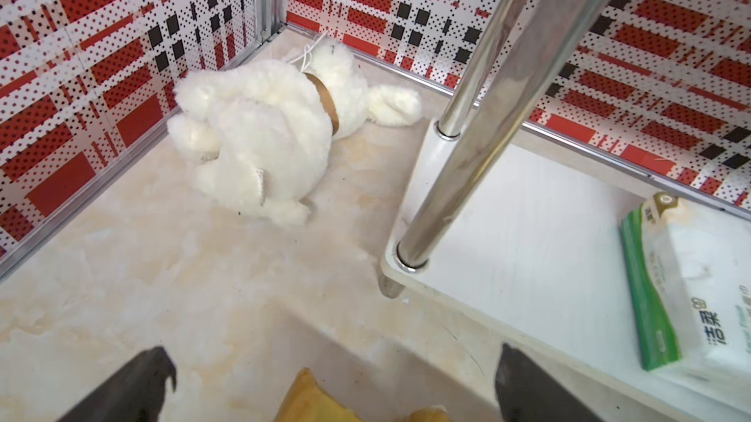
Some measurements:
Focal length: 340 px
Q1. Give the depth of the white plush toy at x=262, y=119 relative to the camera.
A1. About 29.5 cm from the camera.

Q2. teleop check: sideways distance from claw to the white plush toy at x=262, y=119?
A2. 5.4 cm left to line up with the white plush toy at x=262, y=119.

